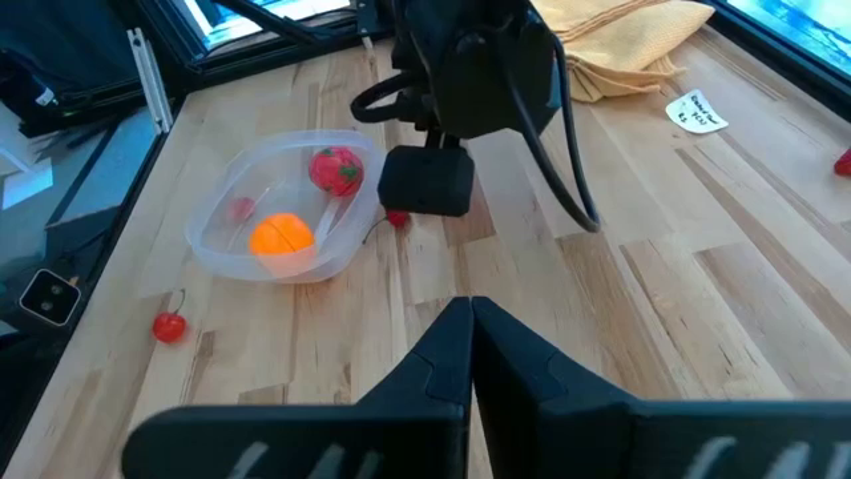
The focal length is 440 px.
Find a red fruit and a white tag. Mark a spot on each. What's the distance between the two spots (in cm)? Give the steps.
Red fruit: at (335, 170), depth ≈ 41.8 cm
White tag: at (689, 112), depth ≈ 42.6 cm
Difference across the image ≈ 35.3 cm
Depth difference = 42.6 − 41.8 = 0.8 cm
Total distance = √(difference across the image² + depth difference²) = √(35.3² + 0.8²) = 35.3 cm
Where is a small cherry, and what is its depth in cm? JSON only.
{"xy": [169, 323], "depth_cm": 36.2}
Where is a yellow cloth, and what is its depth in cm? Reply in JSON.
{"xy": [618, 33], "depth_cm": 52.1}
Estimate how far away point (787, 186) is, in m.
0.347
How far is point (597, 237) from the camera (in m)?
0.352
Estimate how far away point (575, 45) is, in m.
0.539
